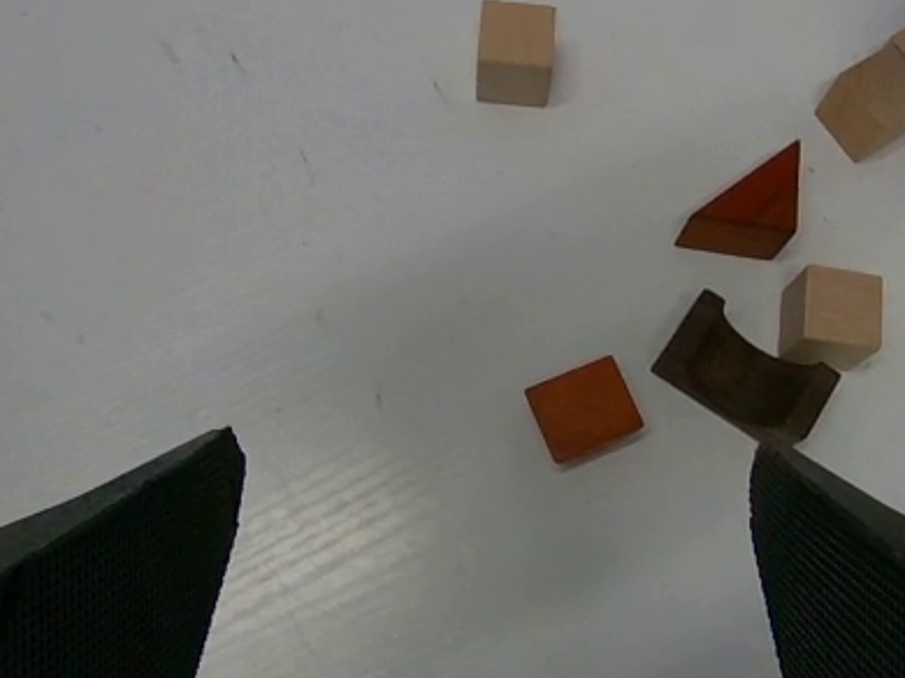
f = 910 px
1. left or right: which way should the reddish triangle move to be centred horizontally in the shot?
Left
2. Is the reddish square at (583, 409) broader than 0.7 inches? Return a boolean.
True
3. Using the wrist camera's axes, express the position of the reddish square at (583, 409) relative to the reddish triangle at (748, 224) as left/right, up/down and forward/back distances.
2.5 inches to the left, 2.8 inches down and 0.6 inches back
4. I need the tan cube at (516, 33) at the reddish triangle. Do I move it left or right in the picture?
Right
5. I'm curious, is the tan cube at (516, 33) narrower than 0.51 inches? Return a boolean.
False
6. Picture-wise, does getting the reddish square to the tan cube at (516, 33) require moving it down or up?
Up
